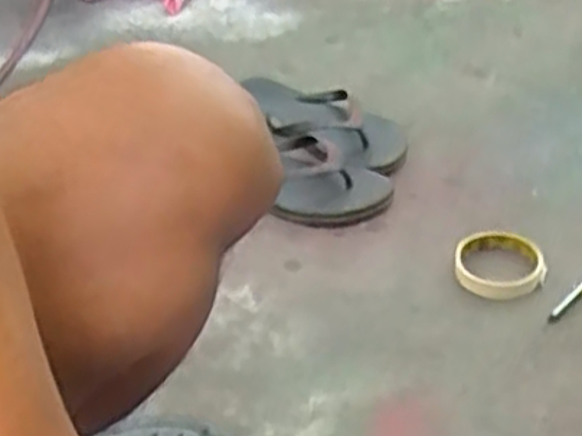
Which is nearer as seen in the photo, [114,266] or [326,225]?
[114,266]

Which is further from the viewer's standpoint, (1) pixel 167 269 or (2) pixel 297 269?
(2) pixel 297 269

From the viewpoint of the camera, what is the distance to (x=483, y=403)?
0.80 metres

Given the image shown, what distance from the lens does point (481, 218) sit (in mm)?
982

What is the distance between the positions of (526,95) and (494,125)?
0.08 meters

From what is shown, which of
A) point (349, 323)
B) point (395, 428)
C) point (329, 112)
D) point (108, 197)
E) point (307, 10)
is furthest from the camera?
point (307, 10)

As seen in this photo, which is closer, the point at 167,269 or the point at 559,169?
the point at 167,269

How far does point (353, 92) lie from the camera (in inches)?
46.94

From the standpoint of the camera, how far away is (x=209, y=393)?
2.738ft

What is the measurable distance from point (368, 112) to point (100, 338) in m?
0.74

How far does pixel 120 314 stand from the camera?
448mm

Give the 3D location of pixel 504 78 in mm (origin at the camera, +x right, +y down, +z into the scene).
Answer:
(269, -176, 1175)

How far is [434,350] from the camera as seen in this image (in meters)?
0.85

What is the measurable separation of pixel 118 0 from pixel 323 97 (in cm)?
51.0

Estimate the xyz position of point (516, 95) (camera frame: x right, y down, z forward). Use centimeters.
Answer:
(27.5, -14.9, 113.7)

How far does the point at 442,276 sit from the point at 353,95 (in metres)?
0.34

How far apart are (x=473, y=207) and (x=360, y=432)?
31.9cm

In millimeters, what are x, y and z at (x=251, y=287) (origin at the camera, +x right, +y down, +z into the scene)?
(-39, 69, 930)

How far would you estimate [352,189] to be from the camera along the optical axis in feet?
3.34

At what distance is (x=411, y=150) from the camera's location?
1070 mm

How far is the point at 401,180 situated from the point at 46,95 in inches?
24.44

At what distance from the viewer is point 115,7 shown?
152.7cm

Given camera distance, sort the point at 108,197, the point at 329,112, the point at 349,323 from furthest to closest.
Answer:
1. the point at 329,112
2. the point at 349,323
3. the point at 108,197
